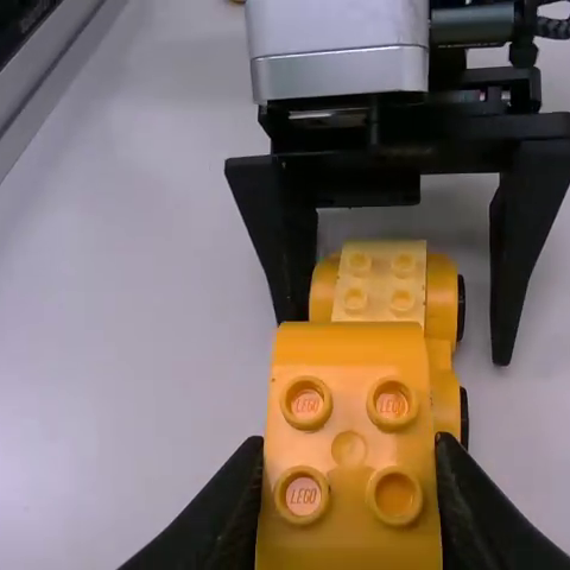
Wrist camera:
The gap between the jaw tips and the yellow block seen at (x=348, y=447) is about 1.2 cm.
